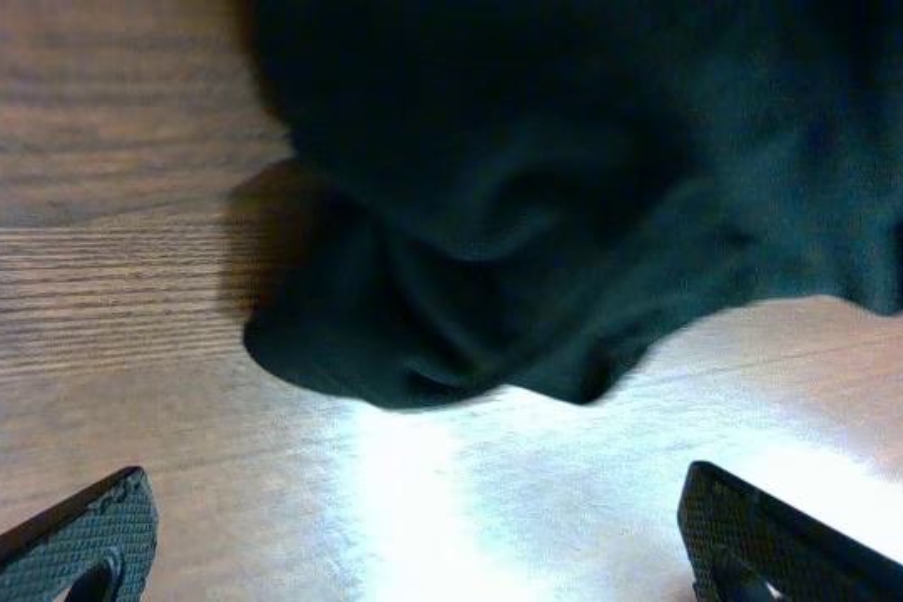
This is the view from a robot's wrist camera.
depth of the fabric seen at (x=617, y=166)
(in centimeters) Answer in JSON.

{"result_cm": 13.6}

Vertically, in the tool's frame, how far is it from the tool tip's line to the fabric, in centimeters? Answer in JSON. Use signs: + is up.

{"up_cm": 4.3}

distance left right from fingers to the fabric, in centimeters? Answer in JSON. Count right as positive.

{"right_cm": 5.0}

